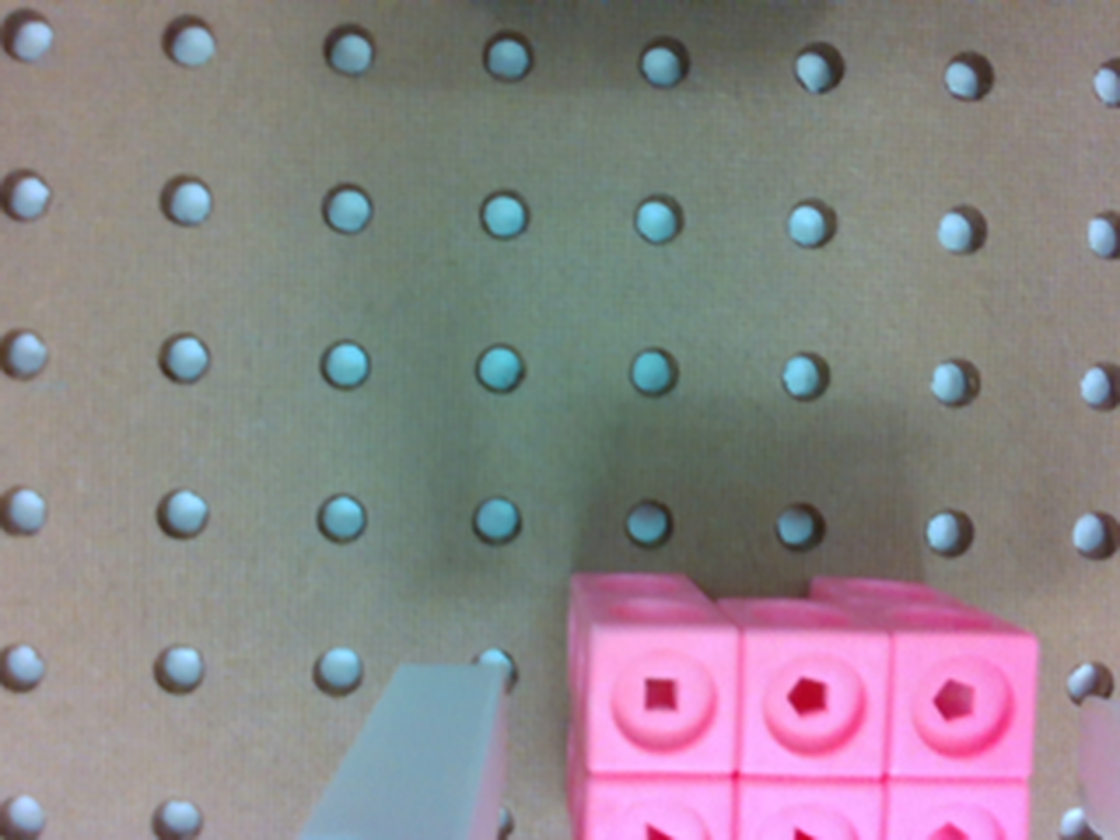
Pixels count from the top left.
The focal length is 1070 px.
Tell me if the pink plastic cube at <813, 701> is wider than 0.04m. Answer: No.
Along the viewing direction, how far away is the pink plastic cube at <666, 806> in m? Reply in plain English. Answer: Along the camera's viewing axis, the pink plastic cube at <666, 806> is 0.140m out.
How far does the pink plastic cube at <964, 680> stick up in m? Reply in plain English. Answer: The pink plastic cube at <964, 680> stands 0.042m high.
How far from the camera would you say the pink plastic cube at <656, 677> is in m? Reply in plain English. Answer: The estimated depth of the pink plastic cube at <656, 677> from the camera is 0.140m.
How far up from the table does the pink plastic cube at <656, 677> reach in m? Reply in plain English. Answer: In this pose, the height of the pink plastic cube at <656, 677> is 0.042m.
